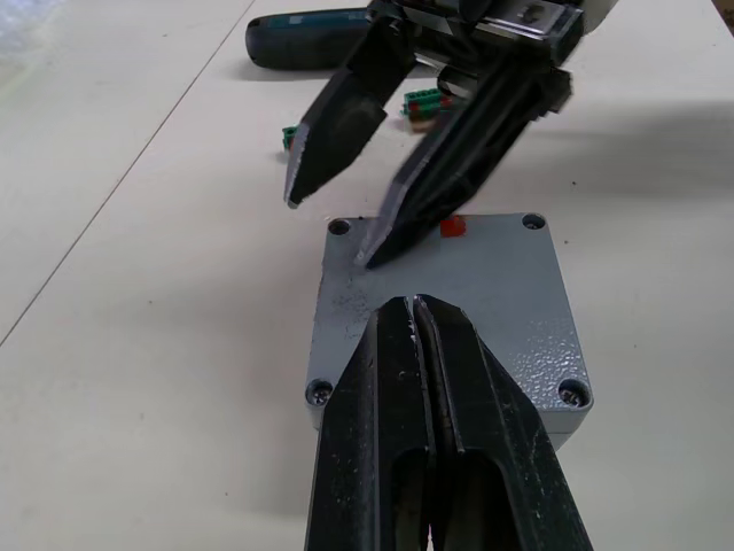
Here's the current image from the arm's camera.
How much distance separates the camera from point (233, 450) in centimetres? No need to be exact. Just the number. 17
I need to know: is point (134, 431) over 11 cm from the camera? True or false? True.
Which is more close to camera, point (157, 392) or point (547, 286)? point (547, 286)
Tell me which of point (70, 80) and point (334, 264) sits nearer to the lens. point (334, 264)
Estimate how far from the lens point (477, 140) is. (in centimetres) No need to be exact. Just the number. 14
